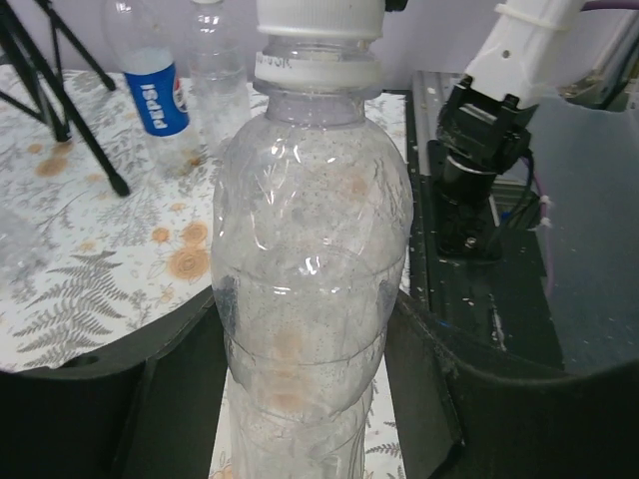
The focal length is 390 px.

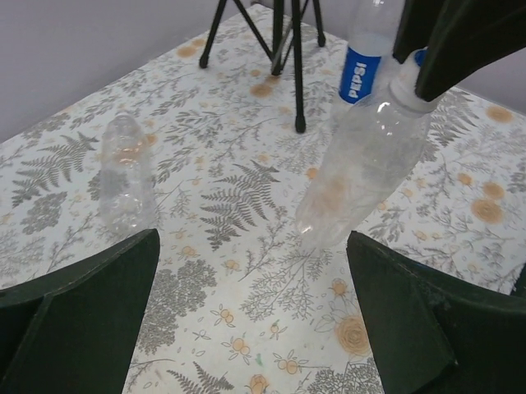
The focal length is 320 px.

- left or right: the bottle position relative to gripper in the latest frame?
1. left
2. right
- 1. left
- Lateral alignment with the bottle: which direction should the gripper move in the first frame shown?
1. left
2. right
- 1. left
